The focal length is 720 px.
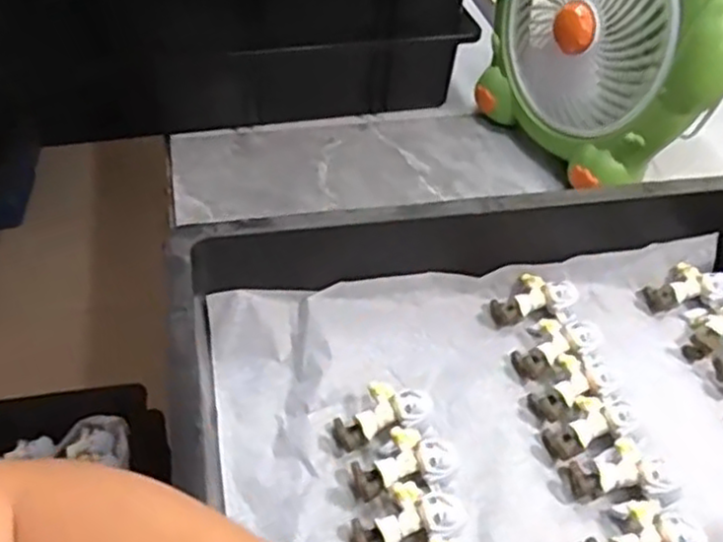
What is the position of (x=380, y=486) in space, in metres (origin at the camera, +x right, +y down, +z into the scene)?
(0.011, 0.123, 0.412)

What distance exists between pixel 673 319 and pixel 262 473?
325 mm

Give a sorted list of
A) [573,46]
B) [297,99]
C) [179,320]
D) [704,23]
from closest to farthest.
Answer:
[179,320]
[704,23]
[573,46]
[297,99]

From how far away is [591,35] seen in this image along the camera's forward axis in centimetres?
58.1

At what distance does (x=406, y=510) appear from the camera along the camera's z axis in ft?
1.301

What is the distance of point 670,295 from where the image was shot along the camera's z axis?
543 millimetres

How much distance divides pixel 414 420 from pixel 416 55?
1.299 feet

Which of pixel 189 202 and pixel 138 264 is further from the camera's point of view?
pixel 138 264

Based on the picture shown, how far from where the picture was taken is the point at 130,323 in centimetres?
209.8

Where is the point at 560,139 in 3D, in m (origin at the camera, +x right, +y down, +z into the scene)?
(0.181, -0.120, 0.658)

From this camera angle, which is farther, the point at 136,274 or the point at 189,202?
the point at 136,274

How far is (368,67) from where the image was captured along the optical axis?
701mm

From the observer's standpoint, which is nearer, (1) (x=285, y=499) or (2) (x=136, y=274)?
(1) (x=285, y=499)

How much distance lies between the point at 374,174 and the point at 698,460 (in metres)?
0.362

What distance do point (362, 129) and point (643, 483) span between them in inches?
17.46

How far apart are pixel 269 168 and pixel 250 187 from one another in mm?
35

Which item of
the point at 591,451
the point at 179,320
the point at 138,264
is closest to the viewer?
the point at 179,320

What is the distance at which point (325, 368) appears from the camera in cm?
47.3

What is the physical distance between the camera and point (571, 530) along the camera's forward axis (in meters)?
0.419

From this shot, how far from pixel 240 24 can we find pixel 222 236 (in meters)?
0.278

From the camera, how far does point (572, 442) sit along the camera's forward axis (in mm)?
444

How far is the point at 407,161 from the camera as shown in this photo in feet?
2.258

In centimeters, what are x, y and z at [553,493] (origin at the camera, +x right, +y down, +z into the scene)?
(11.6, 13.4, 43.4)
